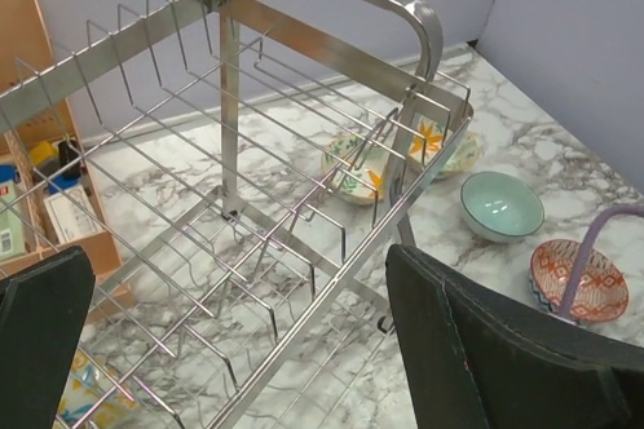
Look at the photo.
Input: Any idea how wide the bowl near x=501, y=208 is?
A) 0.039m
B) 0.183m
C) 0.065m
D) 0.109m
Output: D)
Input: What's the range from the camera to the bowl near x=501, y=208?
A) 0.393m
B) 0.727m
C) 1.342m
Output: B)
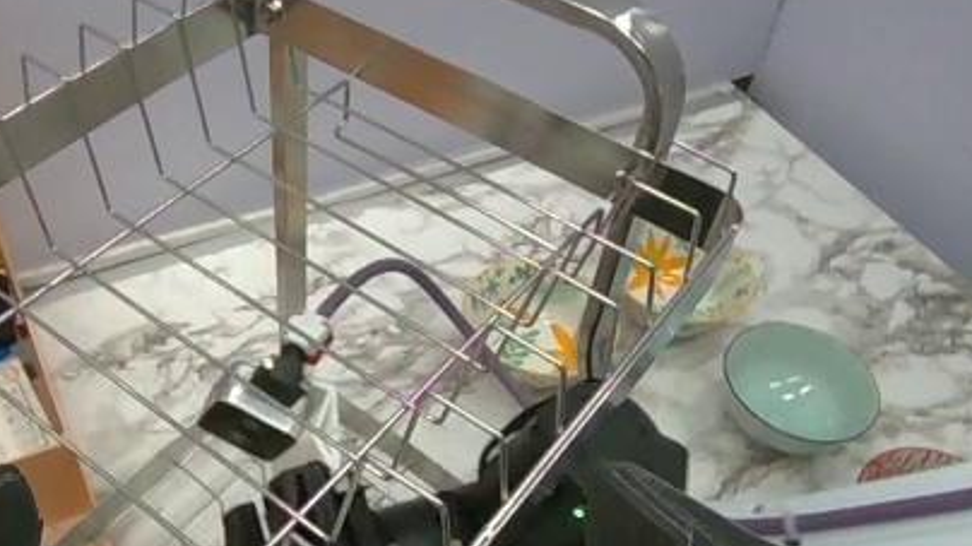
Input: Any idea how wide the teal bowl is?
A) 0.109m
B) 0.062m
C) 0.036m
D) 0.190m
Output: A)
Input: What's the range from the camera to the teal bowl?
A) 1.065m
B) 0.723m
C) 0.491m
D) 1.568m
Output: B)
